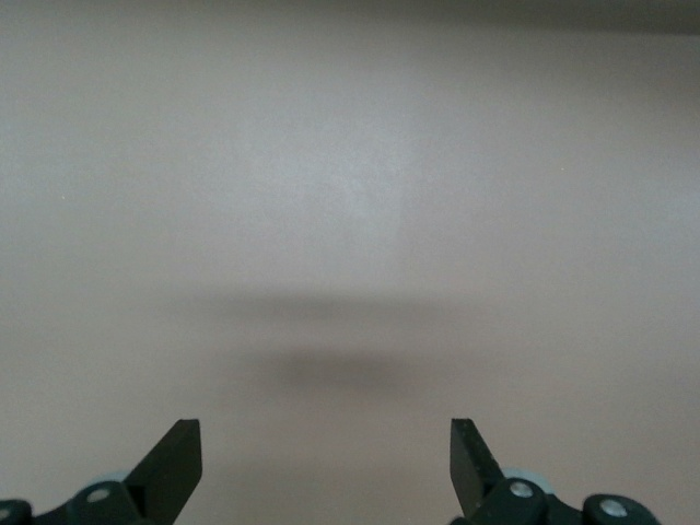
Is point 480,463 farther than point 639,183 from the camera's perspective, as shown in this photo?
No

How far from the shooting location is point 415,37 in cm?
47.9

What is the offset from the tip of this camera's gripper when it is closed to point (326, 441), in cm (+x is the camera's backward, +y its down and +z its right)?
(-34.5, 14.8, -2.2)

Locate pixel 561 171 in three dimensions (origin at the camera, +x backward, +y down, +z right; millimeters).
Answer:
(-497, -113, 246)

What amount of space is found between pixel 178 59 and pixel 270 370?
14.52 inches

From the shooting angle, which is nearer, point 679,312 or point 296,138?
point 296,138

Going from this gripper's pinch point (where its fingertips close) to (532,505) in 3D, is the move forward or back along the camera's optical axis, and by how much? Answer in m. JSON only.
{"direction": "back", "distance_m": 0.067}

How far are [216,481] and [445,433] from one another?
0.284 m

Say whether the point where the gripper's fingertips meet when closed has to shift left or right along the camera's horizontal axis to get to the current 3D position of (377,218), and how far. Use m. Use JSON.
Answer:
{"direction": "right", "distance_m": 0.039}

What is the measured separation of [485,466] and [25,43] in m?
0.606

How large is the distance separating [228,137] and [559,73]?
1.277ft

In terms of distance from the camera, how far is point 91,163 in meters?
0.476

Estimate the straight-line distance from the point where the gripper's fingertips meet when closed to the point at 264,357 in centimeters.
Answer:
35.1

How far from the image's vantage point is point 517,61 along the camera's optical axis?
48.5 centimetres

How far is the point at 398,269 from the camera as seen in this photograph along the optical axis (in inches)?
19.64

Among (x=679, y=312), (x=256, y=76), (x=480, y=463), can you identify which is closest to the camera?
(x=480, y=463)

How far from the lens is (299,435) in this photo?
50.8 cm

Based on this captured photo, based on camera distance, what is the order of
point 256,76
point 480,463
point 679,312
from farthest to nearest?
1. point 679,312
2. point 256,76
3. point 480,463

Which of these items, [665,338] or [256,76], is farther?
[665,338]

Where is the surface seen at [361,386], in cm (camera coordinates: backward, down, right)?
(-50.6, 14.3, 1.0)

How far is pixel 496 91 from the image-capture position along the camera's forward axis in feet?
1.597

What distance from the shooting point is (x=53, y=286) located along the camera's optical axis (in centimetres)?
48.4

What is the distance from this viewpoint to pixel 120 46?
0.467 m

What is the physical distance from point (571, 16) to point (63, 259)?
2.120 feet

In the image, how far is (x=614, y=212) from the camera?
19.81 inches

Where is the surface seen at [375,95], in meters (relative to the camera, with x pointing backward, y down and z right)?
(-0.482, -0.196, 0.025)

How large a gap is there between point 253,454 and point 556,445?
372 mm
